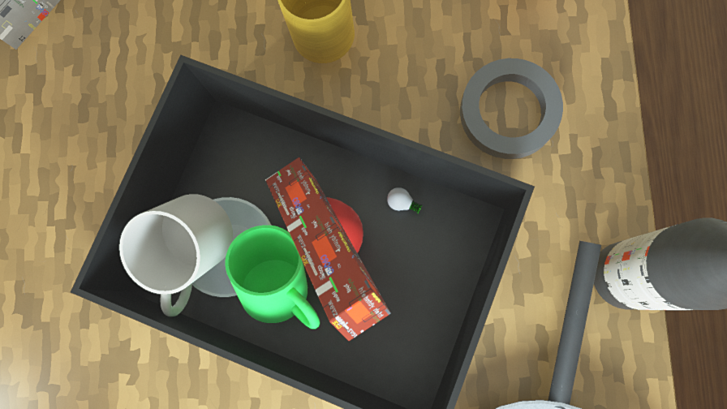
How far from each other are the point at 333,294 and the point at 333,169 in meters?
0.24

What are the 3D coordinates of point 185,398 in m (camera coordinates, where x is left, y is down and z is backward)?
(0.200, 0.218, -0.692)

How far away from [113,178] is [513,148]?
1.549ft

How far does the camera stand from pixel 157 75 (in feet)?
2.49

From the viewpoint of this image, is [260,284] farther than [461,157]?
No

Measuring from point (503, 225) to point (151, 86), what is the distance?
0.45m

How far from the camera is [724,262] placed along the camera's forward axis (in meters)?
0.46

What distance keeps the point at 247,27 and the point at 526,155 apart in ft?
1.22

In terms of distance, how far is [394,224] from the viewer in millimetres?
711

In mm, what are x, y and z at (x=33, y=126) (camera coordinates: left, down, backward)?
(404, -96, -754)

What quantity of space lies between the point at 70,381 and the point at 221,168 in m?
0.30

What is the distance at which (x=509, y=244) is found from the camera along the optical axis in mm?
584

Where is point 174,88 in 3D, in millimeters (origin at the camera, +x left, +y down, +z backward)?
(194, -120, -633)

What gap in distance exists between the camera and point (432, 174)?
67.9 cm

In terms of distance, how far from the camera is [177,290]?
591mm

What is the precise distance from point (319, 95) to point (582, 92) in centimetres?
31.3

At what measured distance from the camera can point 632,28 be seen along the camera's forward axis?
4.829ft

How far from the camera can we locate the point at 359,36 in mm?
754

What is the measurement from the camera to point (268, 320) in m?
0.63

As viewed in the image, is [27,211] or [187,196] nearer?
[187,196]
